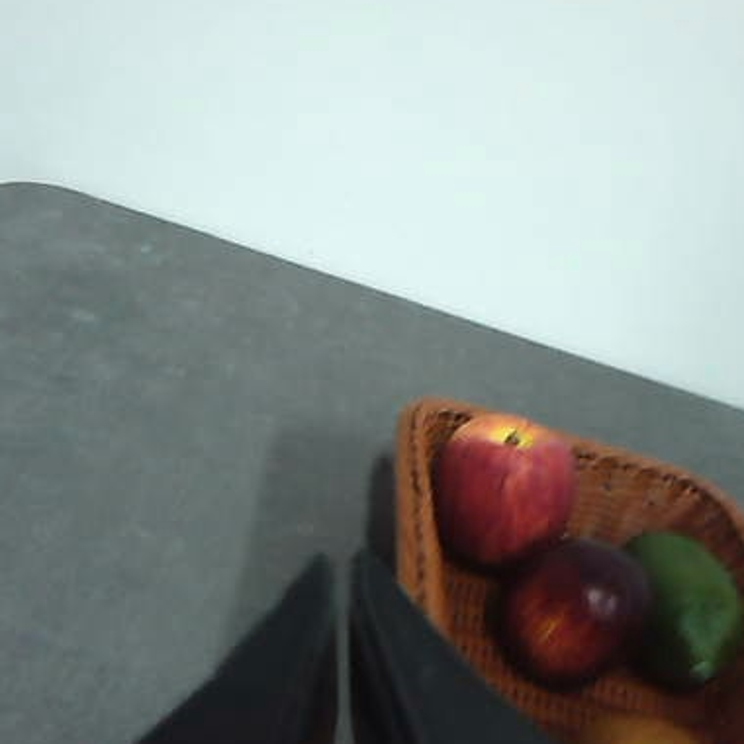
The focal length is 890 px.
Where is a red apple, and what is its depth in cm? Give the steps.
Position in the image: (506, 486)
Edge pixels: (505, 416), (505, 562)
Apparent size = 562 - 416 = 146 px
Physical size ≈ 7.4 cm
Distance from the camera = focal length × physical size / apparent size = 890 × 7.4 / 146 = 45.1 cm
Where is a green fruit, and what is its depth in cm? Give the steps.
Position in the image: (696, 623)
Edge pixels: (679, 535), (698, 684)
Apparent size = √((698 - 679)² + (684 - 535)²) = 150 px
Physical size ≈ 7.1 cm
Distance from the camera = focal length × physical size / apparent size = 890 × 7.1 / 150 = 42.1 cm
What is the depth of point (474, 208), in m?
0.736
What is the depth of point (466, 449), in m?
0.430
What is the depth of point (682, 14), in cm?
65.6
